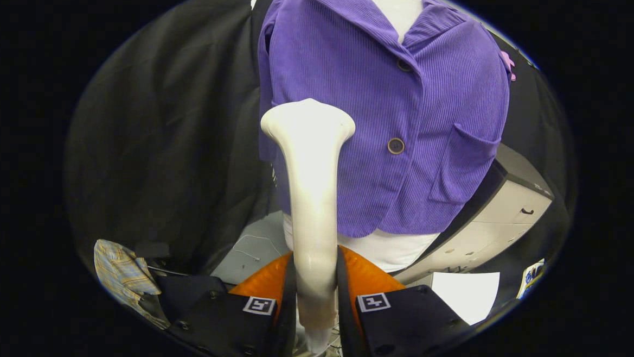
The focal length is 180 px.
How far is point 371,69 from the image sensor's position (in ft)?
0.57

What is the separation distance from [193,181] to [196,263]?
0.65 metres

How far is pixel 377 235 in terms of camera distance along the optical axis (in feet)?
1.05

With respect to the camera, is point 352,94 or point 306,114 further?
point 352,94

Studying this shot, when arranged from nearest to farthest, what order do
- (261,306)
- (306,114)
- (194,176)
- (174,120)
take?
1. (261,306)
2. (306,114)
3. (174,120)
4. (194,176)

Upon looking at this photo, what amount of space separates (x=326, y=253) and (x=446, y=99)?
247 mm

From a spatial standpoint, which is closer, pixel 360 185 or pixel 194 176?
pixel 360 185

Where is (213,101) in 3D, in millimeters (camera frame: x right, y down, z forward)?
(-501, -429, 683)

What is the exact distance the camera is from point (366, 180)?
0.26 m

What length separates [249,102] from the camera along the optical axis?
3.015 feet

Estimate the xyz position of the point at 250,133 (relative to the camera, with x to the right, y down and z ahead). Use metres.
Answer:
(-0.425, -0.331, 1.047)

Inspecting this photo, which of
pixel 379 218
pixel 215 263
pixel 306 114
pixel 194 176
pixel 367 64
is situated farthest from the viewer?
pixel 215 263

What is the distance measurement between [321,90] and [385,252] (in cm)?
37.7

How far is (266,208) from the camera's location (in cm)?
141.3

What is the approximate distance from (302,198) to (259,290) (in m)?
0.08

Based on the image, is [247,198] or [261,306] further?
[247,198]

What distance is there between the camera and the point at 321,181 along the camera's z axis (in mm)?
126

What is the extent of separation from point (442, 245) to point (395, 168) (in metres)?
0.37

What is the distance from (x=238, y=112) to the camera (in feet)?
2.88

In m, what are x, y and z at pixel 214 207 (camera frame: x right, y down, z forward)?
(-0.623, 0.198, 0.941)

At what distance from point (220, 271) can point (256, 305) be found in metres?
1.31

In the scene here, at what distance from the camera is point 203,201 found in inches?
32.98

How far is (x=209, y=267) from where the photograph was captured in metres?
0.96
